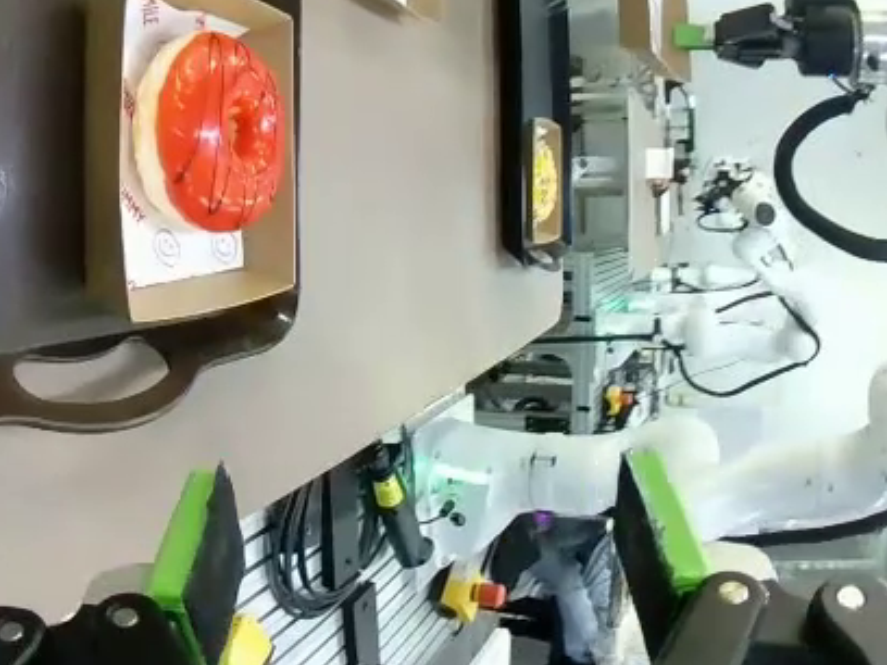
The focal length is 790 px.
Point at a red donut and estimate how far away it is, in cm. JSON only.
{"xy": [209, 107], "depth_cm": 33.1}
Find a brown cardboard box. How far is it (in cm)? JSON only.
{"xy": [266, 274], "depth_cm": 40.5}
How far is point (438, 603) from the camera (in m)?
1.126
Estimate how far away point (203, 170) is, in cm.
33.0
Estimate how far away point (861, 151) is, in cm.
452.7
